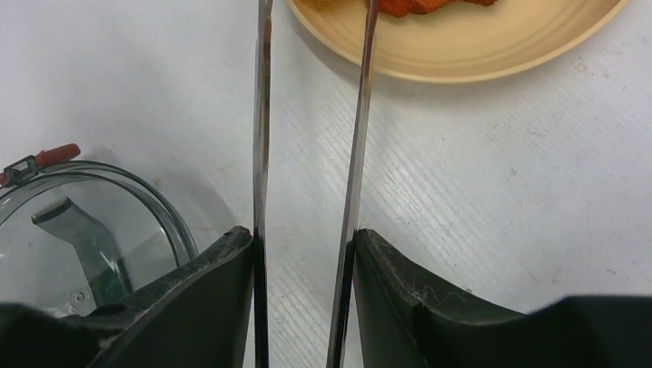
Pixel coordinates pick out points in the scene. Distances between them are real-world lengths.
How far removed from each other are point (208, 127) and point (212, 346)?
0.589 ft

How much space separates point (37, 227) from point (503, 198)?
0.880ft

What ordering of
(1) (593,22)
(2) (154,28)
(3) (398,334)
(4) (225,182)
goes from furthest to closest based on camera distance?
(2) (154,28) → (4) (225,182) → (1) (593,22) → (3) (398,334)

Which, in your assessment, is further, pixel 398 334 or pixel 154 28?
pixel 154 28

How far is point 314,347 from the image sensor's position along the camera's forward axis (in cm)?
21.5

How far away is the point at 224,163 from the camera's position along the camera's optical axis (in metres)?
0.237

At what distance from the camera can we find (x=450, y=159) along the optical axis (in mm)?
217

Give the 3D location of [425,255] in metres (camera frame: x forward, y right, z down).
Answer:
(0.212, 0.053, 0.038)

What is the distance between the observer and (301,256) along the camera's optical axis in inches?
8.76

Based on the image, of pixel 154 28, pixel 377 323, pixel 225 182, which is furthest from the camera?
pixel 154 28

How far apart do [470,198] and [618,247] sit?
0.241 feet

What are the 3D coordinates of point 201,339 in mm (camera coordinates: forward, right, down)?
(74, -24, 30)

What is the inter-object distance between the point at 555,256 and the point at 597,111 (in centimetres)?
7.9

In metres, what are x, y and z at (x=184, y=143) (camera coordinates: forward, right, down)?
(0.243, -0.088, -0.025)

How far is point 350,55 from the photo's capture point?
0.204m

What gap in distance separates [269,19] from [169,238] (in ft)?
0.481

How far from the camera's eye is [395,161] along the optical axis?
0.221m

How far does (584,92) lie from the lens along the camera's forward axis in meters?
0.211

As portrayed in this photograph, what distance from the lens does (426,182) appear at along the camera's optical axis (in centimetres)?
21.7

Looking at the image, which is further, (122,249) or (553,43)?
(122,249)

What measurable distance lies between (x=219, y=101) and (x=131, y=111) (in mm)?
62

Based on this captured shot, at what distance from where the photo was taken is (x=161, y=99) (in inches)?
9.82

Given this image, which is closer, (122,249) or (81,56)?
(122,249)
